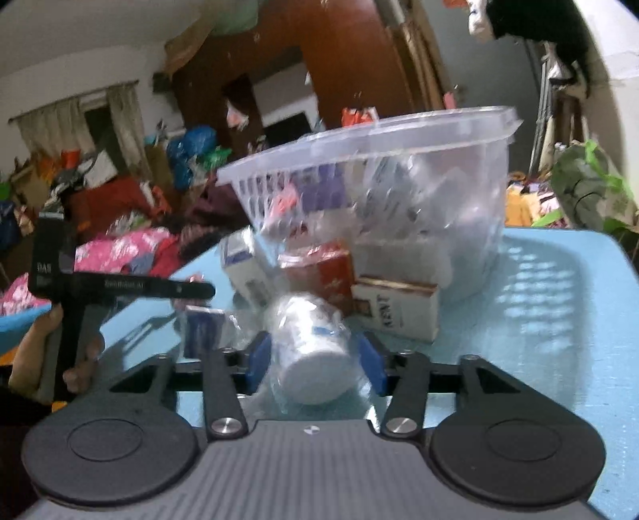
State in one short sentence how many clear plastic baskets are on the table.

There is one clear plastic basket on the table.

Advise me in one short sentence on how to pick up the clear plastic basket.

Grip it gently by the rim and lift it without squeezing the thin plastic walls.

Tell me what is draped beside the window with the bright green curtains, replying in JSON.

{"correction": "The curtains by the window are not bright green; they are a dull grey-beige.", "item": "curtains"}

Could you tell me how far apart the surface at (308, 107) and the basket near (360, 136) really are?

321.4 centimetres

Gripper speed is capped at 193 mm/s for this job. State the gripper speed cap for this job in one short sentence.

The gripper speed is capped at 193 mm/s.

